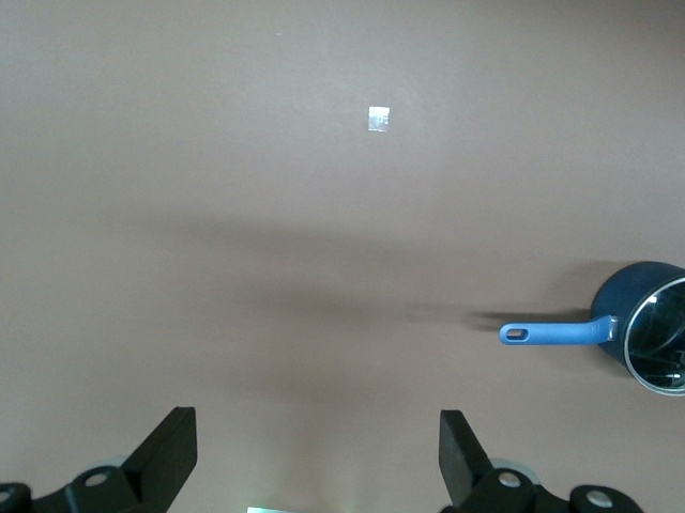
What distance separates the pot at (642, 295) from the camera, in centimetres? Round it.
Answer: 53 cm
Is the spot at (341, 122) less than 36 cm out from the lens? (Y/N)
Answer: N
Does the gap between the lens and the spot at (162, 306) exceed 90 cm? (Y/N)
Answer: N
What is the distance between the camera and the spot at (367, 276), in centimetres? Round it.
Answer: 59 cm
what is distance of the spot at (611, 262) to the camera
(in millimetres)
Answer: 598 mm
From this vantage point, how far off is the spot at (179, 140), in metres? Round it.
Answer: 0.54 m
